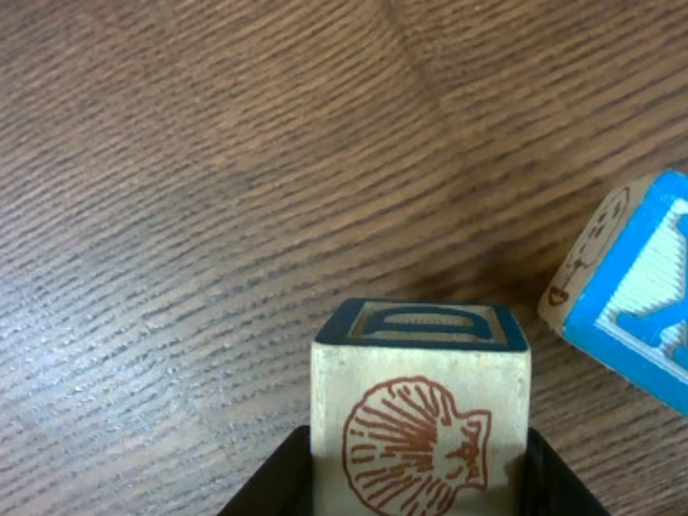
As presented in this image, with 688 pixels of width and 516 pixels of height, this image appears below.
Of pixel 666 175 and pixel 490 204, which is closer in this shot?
pixel 666 175

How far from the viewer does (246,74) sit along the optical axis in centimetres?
12.3

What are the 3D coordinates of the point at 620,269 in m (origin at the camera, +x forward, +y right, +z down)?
(0.078, 0.041, 0.002)

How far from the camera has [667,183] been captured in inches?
2.99

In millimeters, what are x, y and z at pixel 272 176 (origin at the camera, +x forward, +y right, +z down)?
(122, -15, -17)

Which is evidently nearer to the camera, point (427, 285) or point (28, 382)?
point (427, 285)

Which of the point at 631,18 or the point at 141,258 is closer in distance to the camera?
the point at 631,18

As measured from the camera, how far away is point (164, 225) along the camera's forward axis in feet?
0.421

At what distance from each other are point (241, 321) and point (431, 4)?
7.7cm

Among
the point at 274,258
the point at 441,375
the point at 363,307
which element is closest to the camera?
the point at 441,375

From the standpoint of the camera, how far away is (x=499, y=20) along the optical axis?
0.361ft

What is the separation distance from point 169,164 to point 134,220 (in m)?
0.015

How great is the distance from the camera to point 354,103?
0.118 m

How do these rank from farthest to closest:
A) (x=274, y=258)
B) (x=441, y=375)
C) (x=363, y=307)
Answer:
(x=274, y=258) > (x=363, y=307) > (x=441, y=375)

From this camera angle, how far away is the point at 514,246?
0.364 ft

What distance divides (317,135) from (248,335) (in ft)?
0.148

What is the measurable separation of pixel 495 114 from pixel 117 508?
119 mm

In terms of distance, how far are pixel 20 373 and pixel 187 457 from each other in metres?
0.043

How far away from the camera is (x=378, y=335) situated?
0.082 m

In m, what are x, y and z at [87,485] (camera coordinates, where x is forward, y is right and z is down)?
(0.135, -0.056, 0.051)

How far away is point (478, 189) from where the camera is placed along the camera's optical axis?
112mm

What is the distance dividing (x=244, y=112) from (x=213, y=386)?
5.9cm

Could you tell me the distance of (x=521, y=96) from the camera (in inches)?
4.31
